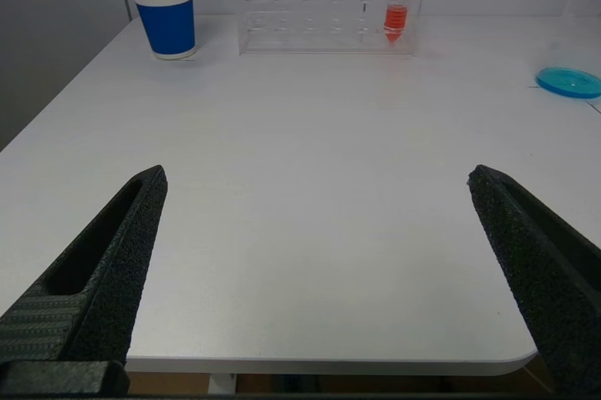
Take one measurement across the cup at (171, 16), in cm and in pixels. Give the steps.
Physical size ≈ 6.4 cm
Endpoints: (141, 18), (193, 15)
Apparent size = √((193 - 141)² + (18 - 15)²) = 52 px
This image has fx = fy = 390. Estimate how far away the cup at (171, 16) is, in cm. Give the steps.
Depth = focal length × physical size / apparent size = 390 × 6.4 / 52 = 48.0 cm
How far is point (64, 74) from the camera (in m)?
0.79
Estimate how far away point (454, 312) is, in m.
0.23
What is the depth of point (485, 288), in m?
0.24
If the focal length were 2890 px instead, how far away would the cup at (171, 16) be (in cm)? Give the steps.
Depth = focal length × physical size / apparent size = 2890 × 6.4 / 52 = 355.7 cm
